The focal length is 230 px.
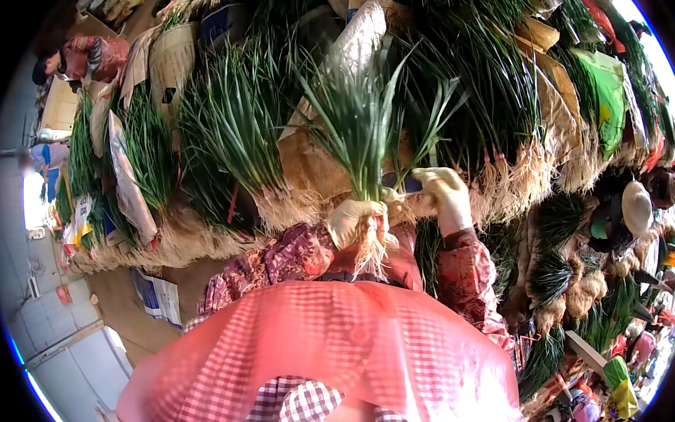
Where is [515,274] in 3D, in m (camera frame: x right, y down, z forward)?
(1.184, 0.422, 1.173)

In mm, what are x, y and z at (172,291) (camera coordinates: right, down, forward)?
(-1416, 672, 1524)

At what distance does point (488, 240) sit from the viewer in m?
1.083

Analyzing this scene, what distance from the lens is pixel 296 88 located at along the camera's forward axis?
0.476m

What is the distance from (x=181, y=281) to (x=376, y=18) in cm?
200.8

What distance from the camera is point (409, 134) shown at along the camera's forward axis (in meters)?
0.518

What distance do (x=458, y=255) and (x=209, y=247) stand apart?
86.2cm

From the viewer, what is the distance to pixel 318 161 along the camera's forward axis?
50.3 centimetres

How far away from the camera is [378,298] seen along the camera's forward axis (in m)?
0.243

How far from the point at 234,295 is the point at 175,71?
0.775 m

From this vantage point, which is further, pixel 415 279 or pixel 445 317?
pixel 415 279

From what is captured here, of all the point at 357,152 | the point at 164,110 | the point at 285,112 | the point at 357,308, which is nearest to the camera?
the point at 357,308

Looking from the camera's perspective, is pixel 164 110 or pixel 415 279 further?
pixel 164 110

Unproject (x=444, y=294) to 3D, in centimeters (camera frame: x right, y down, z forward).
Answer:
(18.6, 14.6, 35.8)

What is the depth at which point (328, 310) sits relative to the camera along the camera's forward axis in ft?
0.725

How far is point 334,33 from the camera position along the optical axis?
1.599 feet

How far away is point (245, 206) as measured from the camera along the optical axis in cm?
59.9

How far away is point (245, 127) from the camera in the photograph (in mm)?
466

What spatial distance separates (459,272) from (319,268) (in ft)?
0.736

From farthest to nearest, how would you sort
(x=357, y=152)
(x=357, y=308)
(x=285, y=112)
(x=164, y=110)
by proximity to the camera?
(x=164, y=110), (x=285, y=112), (x=357, y=152), (x=357, y=308)

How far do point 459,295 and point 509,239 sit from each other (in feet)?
3.975

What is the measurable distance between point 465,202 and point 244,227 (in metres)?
0.599
